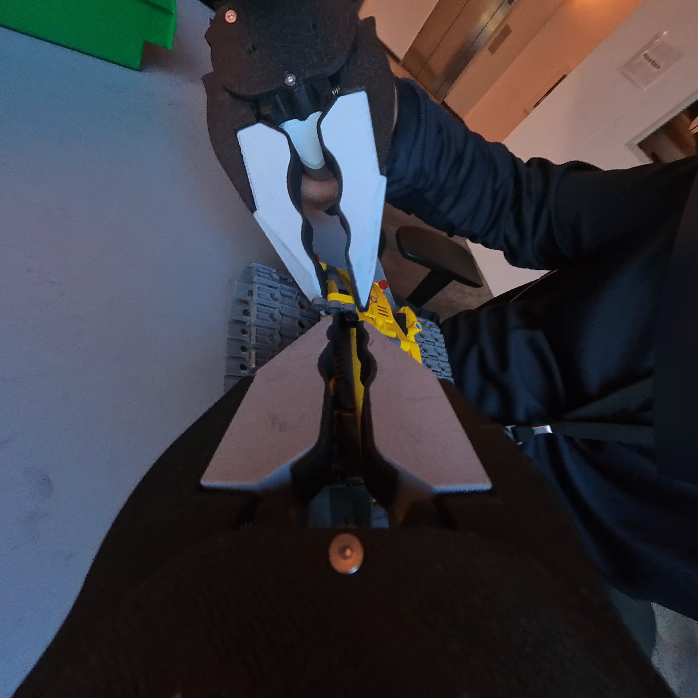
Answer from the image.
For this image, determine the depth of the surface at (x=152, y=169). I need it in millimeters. 212
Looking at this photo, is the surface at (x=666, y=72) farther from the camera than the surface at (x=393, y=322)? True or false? true
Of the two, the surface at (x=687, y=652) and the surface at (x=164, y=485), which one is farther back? surface at (x=687, y=652)
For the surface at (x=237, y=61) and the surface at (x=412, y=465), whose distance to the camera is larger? surface at (x=237, y=61)
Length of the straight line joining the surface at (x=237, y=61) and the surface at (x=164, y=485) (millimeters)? 185
